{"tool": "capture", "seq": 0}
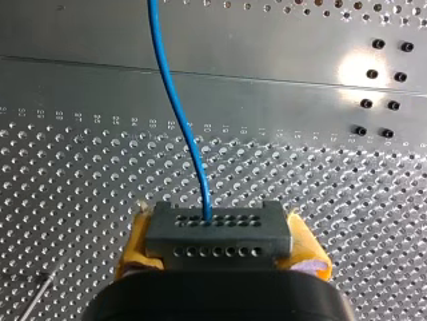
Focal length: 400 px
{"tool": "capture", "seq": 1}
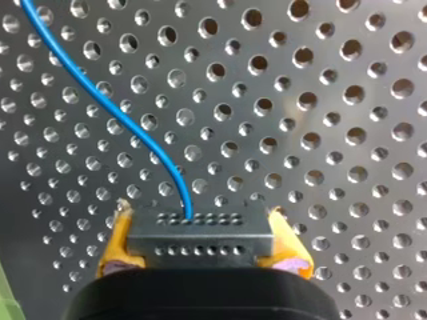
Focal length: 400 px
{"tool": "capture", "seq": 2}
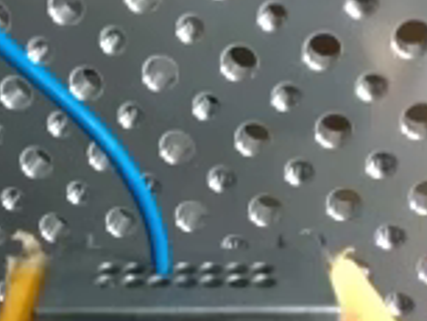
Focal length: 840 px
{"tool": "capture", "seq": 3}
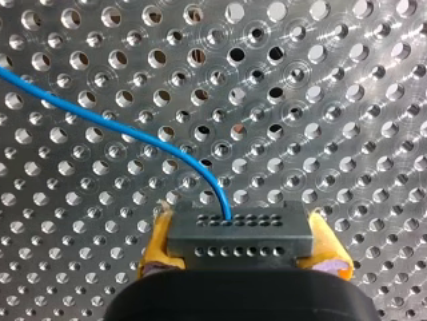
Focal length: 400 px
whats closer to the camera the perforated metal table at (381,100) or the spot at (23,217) the perforated metal table at (381,100)
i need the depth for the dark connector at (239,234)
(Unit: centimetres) roughly 11.1 cm
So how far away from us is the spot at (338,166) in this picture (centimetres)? roughly 22.2 cm
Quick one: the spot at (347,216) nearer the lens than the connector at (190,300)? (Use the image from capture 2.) no
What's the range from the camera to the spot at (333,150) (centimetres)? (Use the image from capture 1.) roughly 20.0 cm
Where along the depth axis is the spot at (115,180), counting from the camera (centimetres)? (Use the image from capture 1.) roughly 23.1 cm
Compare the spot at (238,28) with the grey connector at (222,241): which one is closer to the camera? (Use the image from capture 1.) the grey connector at (222,241)
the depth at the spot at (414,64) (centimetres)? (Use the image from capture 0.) roughly 42.4 cm
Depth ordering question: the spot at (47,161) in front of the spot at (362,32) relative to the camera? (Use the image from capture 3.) no
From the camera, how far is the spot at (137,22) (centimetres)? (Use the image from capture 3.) roughly 20.1 cm
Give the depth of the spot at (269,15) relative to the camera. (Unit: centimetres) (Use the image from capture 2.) roughly 20.1 cm
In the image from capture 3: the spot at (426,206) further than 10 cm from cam yes
